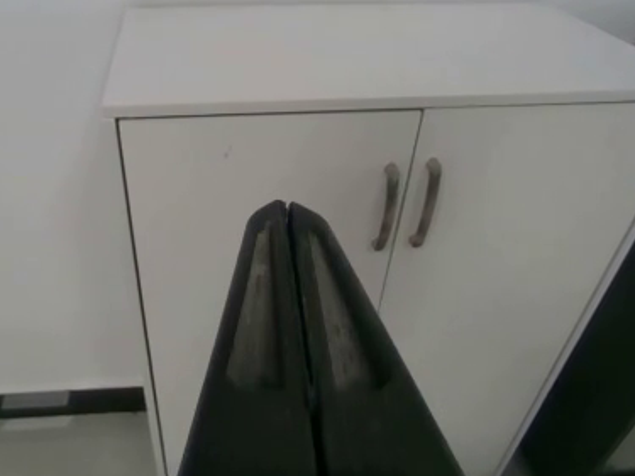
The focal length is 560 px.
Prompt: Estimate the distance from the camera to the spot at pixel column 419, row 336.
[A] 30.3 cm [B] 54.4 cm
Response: B

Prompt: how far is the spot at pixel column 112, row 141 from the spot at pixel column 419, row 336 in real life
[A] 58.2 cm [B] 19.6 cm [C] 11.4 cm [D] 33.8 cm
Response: D

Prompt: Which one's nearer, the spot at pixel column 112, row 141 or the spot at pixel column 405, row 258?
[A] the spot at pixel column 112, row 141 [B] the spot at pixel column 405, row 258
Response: A

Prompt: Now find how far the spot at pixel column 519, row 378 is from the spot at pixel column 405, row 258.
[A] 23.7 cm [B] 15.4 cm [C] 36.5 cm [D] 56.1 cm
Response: A

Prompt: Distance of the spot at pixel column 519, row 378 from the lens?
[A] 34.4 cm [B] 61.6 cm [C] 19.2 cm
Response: B

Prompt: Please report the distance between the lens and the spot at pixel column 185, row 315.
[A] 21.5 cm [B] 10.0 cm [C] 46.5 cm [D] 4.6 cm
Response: C

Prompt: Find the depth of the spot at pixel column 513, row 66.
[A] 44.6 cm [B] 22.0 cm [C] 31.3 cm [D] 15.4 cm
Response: A

